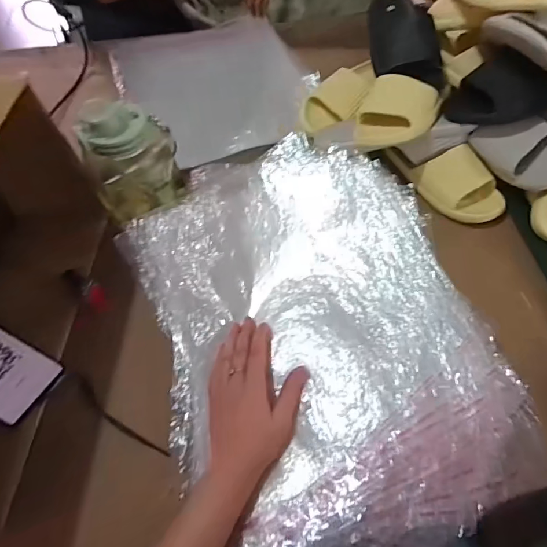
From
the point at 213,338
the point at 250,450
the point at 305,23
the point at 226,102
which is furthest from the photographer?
the point at 305,23

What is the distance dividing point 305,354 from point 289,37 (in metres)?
0.715

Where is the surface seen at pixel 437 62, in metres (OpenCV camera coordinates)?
(0.270, -0.346, 0.610)

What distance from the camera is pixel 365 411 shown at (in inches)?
18.54

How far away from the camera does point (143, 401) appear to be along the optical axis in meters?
0.558

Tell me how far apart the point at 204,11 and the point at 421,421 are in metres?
1.017

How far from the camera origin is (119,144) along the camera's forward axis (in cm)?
50.6

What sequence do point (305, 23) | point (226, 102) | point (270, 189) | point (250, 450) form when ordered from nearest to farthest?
1. point (250, 450)
2. point (270, 189)
3. point (226, 102)
4. point (305, 23)

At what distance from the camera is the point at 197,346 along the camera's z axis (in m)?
0.536

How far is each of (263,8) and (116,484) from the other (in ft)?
3.266

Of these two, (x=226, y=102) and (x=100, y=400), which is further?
(x=226, y=102)

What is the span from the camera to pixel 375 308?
519mm

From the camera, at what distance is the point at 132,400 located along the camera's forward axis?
1.838ft

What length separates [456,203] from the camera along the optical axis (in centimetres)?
61.0

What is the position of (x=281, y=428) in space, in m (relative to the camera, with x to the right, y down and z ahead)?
(0.013, 0.158, 0.477)

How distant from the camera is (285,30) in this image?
2.881 ft

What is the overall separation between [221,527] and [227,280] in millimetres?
252

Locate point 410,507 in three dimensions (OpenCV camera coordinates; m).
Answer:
(0.144, 0.233, 0.451)

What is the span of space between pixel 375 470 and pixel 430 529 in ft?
0.281

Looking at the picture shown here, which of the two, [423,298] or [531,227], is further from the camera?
[531,227]

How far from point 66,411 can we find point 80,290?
136 mm

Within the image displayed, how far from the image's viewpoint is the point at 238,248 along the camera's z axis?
1.861 ft

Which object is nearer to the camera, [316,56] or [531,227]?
[531,227]
